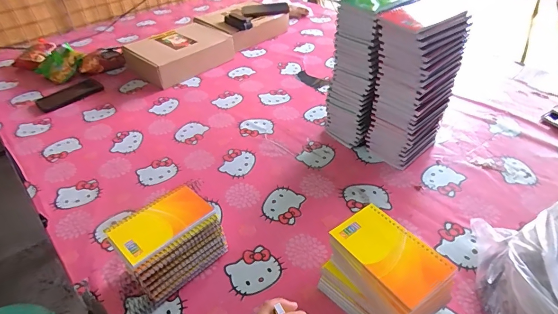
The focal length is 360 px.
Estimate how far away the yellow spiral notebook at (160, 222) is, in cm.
50.9
